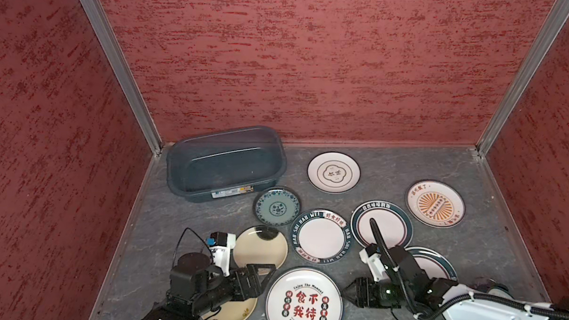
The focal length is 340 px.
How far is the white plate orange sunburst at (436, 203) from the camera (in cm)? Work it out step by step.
Opposite edges: (405, 203), (466, 203)
Physical size ≈ 19.1 cm
Size in pixels = 466 − 405 = 61 px
Depth = focal length × physical size ÷ size in pixels = 340 × 19.1 ÷ 61 = 106.5 cm
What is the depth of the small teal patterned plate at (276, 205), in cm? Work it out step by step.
Opposite edges: (261, 221), (292, 189)
Physical size ≈ 14.5 cm
Size in pixels = √((292 − 261)² + (221 − 189)²) = 45 px
Depth = focal length × physical size ÷ size in pixels = 340 × 14.5 ÷ 45 = 109.6 cm
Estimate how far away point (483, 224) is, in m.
1.050
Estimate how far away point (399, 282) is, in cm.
68.1
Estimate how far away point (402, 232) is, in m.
1.008
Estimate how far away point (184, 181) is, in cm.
113.1
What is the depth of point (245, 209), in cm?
106.8
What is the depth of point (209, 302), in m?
0.657
